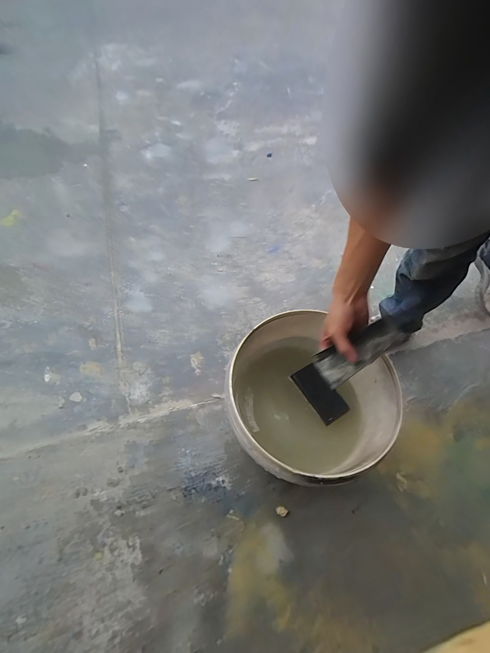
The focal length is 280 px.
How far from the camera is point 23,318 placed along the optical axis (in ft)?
3.172

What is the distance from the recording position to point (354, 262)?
0.435m

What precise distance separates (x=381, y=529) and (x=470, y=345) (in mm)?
674

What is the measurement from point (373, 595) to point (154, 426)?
66.7cm

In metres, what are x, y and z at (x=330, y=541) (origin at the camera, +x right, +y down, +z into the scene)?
(0.205, 0.518, 0.676)

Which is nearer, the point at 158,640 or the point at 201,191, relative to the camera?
the point at 158,640

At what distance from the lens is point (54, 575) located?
628 mm

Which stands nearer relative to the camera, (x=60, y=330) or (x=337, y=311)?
(x=337, y=311)

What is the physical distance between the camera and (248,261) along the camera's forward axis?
1145 millimetres

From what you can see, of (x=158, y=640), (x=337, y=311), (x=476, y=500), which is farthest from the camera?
(x=476, y=500)

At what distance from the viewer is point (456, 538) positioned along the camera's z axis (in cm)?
71.1

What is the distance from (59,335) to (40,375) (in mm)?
140

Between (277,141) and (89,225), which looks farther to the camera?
(277,141)

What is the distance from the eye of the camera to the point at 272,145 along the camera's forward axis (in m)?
1.578

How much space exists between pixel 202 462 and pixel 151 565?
0.236 metres

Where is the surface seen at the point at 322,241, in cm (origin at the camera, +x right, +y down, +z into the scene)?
(33.3, -36.8, 121.2)

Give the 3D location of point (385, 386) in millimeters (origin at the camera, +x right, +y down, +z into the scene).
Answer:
(268, 116, 536)

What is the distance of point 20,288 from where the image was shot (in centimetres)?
103.1

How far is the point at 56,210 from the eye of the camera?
1.213m

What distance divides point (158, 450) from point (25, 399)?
17.51 inches

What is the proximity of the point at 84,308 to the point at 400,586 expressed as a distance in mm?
1201

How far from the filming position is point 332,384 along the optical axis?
19.02 inches

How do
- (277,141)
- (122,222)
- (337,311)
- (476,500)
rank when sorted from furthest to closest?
(277,141) > (122,222) > (476,500) > (337,311)
